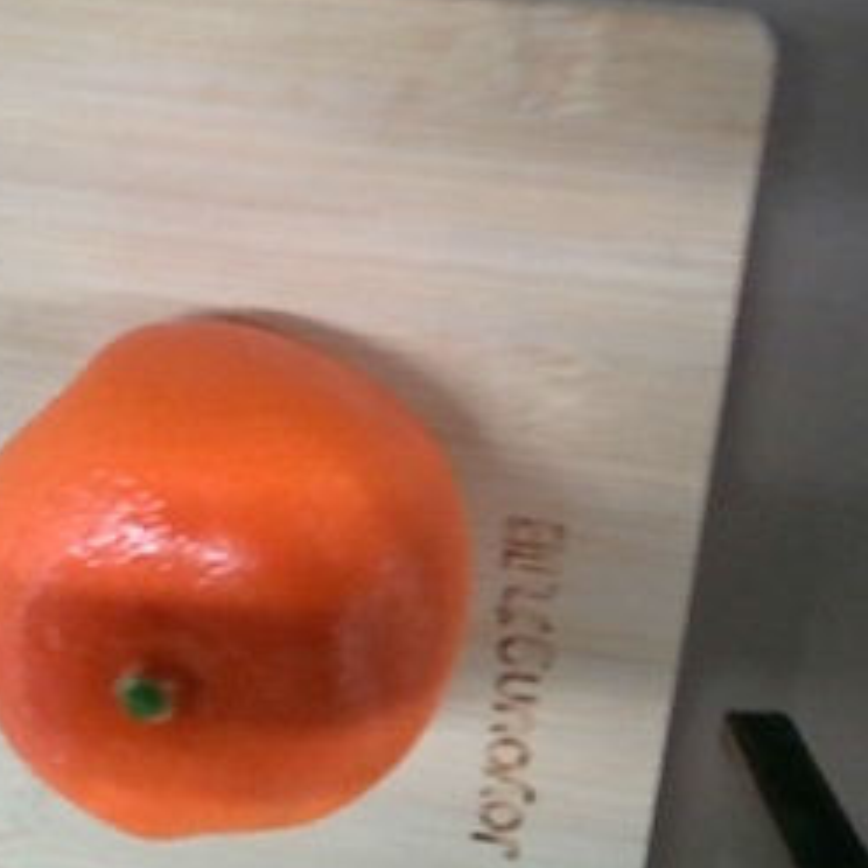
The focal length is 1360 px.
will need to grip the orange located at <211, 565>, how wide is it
7.3 cm
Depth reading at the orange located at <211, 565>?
17.7 cm
